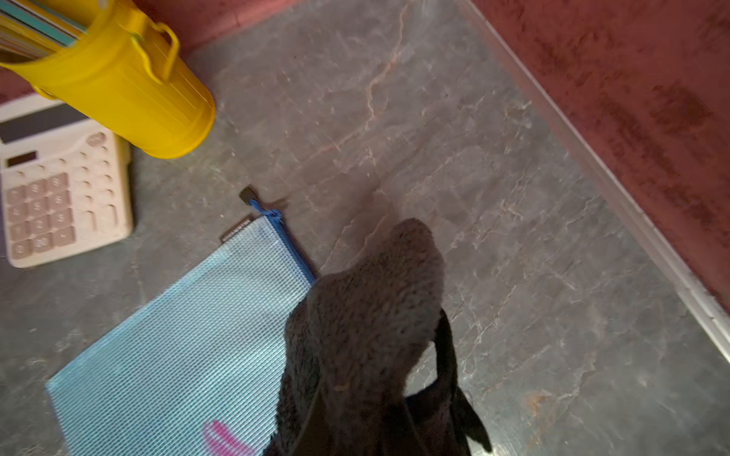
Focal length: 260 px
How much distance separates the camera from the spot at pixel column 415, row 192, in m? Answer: Estimated at 0.244 meters.
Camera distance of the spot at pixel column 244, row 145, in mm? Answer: Looks like 272 millimeters.
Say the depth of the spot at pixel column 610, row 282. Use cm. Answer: The spot at pixel column 610, row 282 sits about 21.1 centimeters away.
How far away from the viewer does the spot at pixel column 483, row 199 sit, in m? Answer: Its depth is about 0.237 meters.
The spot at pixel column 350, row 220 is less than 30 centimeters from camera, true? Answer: Yes.
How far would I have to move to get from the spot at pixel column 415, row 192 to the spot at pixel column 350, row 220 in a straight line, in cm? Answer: That's roughly 6.7 centimeters.
